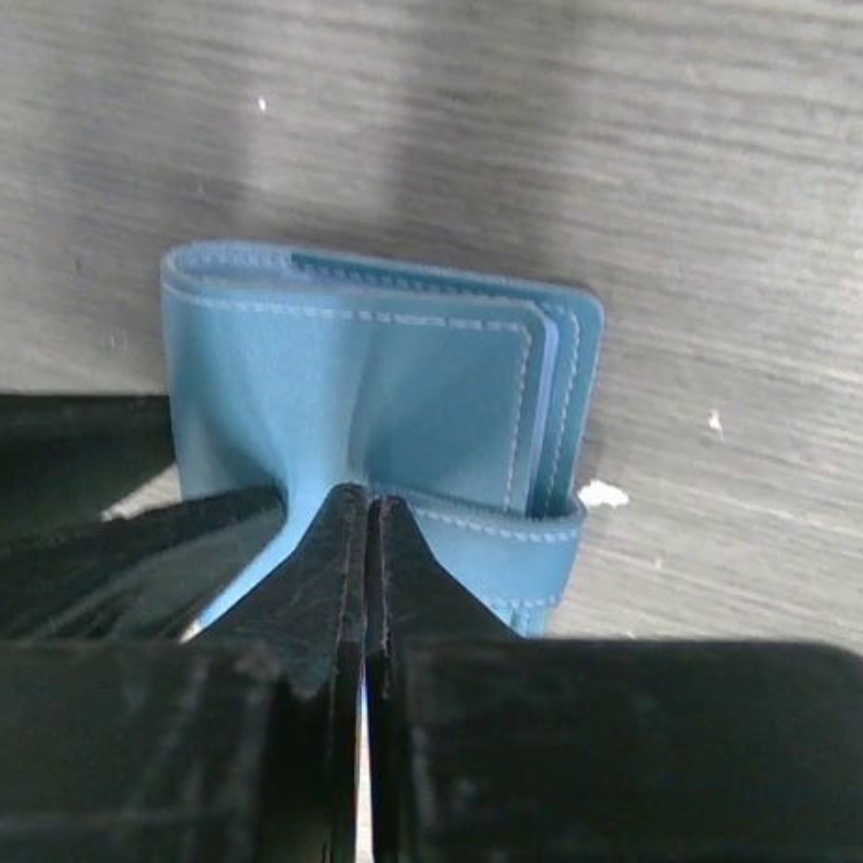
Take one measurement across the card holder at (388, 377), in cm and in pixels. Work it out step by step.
True span ≈ 7.9 cm
Opposite edges: (175, 430), (579, 446)
Span in the image = √((579 − 175)² + (446 − 430)²) = 404 px
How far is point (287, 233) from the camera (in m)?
0.15
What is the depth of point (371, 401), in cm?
14.7
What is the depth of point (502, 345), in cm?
13.6
